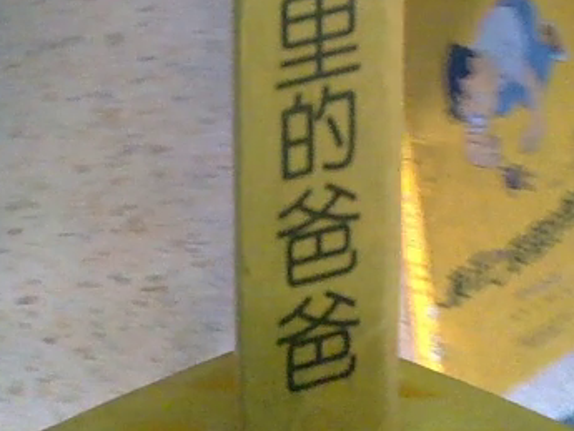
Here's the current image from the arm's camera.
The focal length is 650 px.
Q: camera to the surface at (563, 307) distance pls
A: 0.329 m.
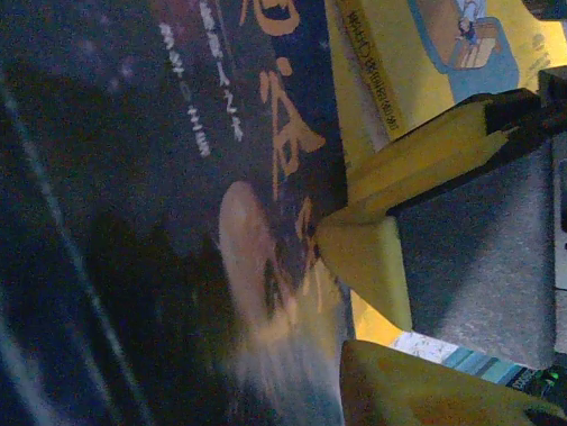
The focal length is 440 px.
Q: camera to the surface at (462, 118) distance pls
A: 0.147 m.
